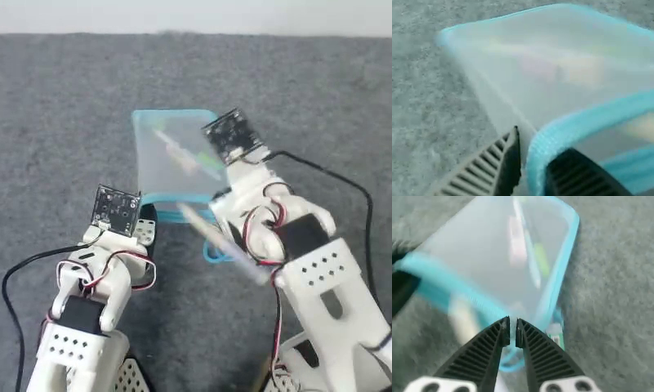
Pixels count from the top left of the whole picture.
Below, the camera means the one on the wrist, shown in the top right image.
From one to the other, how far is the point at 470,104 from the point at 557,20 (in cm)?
11.1

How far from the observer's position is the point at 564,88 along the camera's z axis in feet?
0.724

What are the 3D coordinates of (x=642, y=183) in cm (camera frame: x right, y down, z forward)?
(5.6, 4.0, 14.9)

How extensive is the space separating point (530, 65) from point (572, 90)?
0.045 meters

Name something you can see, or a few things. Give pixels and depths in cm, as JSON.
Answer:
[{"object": "pouch", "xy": [579, 77], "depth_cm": 22.9}]

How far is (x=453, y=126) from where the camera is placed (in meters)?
0.245

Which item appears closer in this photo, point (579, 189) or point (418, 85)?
point (579, 189)

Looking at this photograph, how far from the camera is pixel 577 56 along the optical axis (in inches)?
9.84

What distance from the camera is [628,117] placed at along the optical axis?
0.122 meters

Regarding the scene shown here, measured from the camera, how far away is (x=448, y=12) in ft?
1.094

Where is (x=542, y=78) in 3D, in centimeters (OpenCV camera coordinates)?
(1.4, -1.4, 23.2)

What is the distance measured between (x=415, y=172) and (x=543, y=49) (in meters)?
0.129

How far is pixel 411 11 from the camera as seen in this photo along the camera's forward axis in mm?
340

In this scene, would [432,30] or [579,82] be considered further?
[432,30]

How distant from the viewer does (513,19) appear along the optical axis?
30.9cm

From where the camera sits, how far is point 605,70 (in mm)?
234

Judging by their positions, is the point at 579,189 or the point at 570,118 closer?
the point at 579,189

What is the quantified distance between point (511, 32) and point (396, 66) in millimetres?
102
